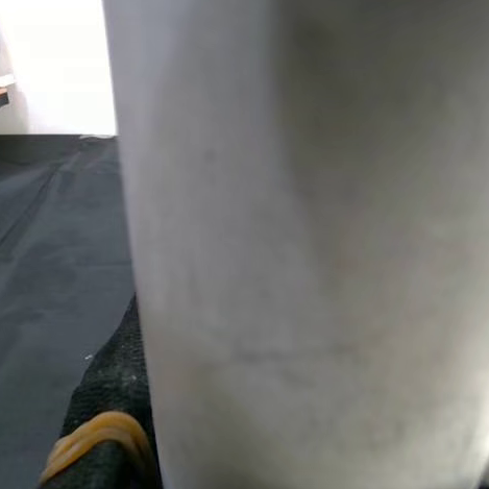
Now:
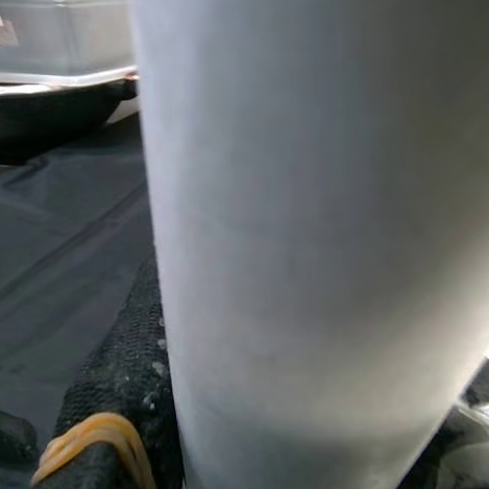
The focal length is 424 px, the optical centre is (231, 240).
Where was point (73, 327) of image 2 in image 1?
[7, 381]
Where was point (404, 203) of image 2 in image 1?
out of view
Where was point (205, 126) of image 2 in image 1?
out of view
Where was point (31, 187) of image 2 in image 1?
out of view
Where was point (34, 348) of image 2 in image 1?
out of view
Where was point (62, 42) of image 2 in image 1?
out of view
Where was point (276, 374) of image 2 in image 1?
out of view
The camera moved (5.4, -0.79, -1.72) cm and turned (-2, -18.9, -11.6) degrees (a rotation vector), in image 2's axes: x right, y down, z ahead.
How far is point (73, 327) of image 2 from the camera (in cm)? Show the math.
In image 1: (7, 381)
Lens distortion: small
Corrected for the turn = (7, 381) rotated by (2, 18.9, 11.6) degrees = (146, 321)
Parallax in x = 146 − 73 = 73 px
Pixels from centre = 146 − 231 = -85 px
Depth = (focal length × move right − pixels from centre × move ahead) ÷ parallax = (424 × 5.4 − (-85) × (-1.72)) ÷ 73 = (2289.6 − 146.2) ÷ 73 = 2143.4 ÷ 73 = 29.4 cm
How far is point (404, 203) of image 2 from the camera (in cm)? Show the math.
In image 1: out of view, so can't triangulate
Depth ≈ 4.5 cm
